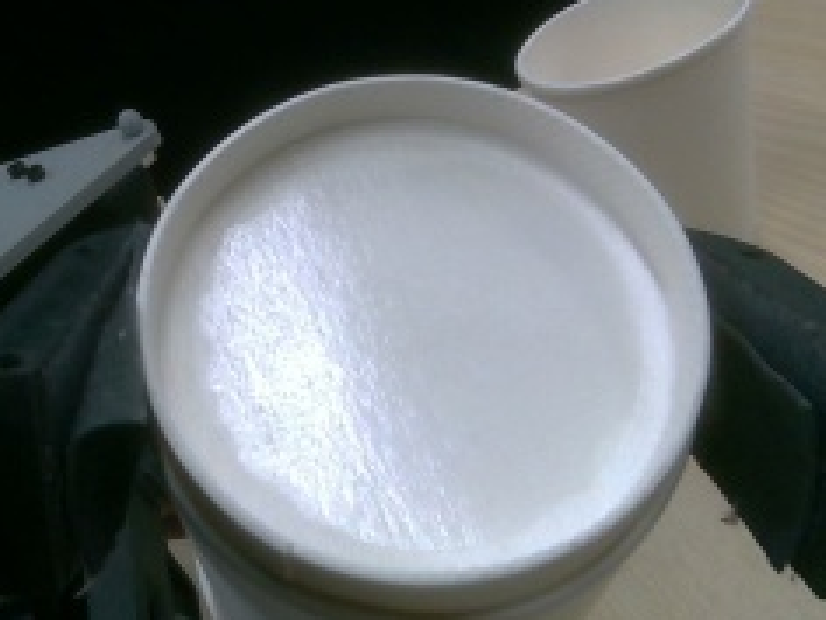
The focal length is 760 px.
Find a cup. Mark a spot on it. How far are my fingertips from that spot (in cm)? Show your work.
Where the fingertips would meet: pixel (394, 265), depth ≈ 11.2 cm
Cup: pixel (421, 299), depth ≈ 8.4 cm
Ahead = object depth - fingertip depth = 8.4 - 11.2 = -2.8 cm
Right of the fingertips ≈ 0.1 cm
Down from the fingertips ≈ 0.2 cm
Distance = sqrt(ahead^2 + right^2 + down^2) = sqrt((-2.8)^2 + 0.1^2 + 0.2^2) = 2.8 cm
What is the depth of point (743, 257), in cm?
8.6
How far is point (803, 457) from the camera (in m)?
0.071
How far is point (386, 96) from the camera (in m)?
0.096
